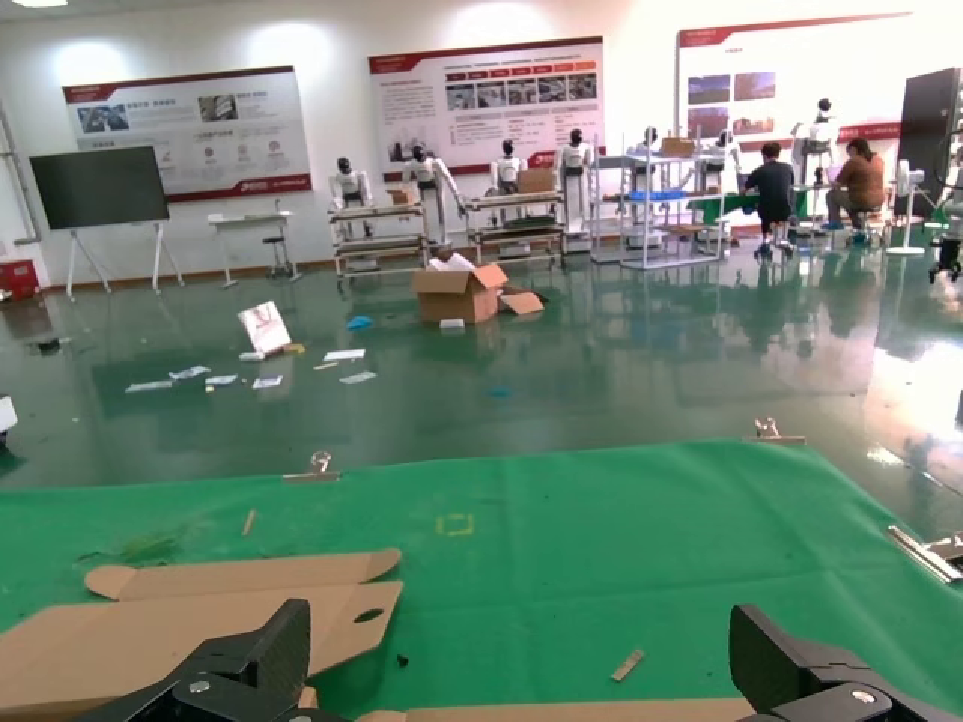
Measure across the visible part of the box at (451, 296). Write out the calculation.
Real size ≈ 60.3 cm
Edge pixels: (418, 299), (497, 292)
Size in pixels = √((497 − 418)² + (299 − 292)²) = 79 px
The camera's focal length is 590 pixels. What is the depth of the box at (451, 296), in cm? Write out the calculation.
Depth = focal length × real size / size in pixels = 590 × 60.3 / 79 = 450.3 cm
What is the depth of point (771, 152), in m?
5.886
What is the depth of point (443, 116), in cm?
650.4
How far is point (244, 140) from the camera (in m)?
6.464
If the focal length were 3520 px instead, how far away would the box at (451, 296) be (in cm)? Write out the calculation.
Depth = focal length × real size / size in pixels = 3520 × 60.3 / 79 = 2686.8 cm
